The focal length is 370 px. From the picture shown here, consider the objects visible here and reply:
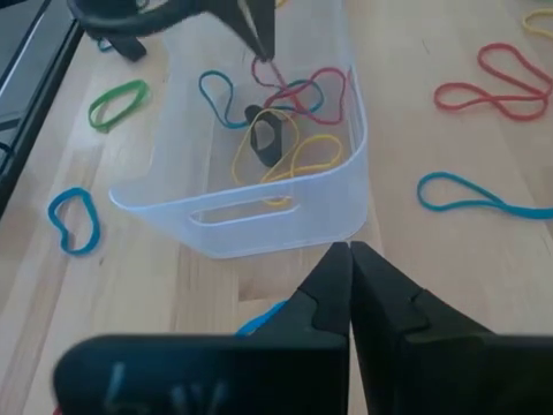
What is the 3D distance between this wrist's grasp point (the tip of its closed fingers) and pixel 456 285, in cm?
12.4

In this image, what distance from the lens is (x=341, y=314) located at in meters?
0.07

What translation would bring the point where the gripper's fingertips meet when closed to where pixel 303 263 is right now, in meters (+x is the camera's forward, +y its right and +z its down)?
(0.130, -0.003, 0.017)

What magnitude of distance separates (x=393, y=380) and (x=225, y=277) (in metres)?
0.19

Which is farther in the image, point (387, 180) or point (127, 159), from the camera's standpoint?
point (127, 159)

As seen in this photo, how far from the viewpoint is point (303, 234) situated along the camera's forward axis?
0.23m

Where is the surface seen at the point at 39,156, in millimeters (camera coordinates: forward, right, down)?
(389, -231, -50)

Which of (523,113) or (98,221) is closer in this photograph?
(523,113)

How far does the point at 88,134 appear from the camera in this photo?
1.257ft

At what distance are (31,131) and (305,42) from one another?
0.30 meters

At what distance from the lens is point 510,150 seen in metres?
0.23

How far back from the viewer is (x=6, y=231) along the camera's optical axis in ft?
1.12

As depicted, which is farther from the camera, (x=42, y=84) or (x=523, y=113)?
(x=42, y=84)

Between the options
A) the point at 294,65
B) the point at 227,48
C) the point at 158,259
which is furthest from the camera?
the point at 227,48

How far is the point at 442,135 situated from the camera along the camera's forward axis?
25.4cm

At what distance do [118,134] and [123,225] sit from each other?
11.0 centimetres

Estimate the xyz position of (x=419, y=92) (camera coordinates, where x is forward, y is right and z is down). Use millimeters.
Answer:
(281, 111, -89)

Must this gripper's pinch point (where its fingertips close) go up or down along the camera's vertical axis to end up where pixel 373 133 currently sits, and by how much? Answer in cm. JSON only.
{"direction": "up", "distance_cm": 7.4}

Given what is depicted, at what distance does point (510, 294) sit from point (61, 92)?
1.571ft

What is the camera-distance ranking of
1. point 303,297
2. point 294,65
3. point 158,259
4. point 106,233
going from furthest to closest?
point 294,65 > point 106,233 > point 158,259 > point 303,297

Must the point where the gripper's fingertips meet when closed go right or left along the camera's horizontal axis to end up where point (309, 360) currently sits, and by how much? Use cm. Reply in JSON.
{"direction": "left", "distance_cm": 1.8}

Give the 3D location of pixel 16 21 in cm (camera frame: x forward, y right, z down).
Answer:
(59.7, -38.8, -27.9)

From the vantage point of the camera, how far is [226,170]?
299 mm

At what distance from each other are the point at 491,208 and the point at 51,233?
0.33 meters

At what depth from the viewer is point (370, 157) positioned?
10.40 inches

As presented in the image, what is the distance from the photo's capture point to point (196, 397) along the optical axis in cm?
3.6

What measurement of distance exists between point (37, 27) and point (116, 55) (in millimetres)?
205
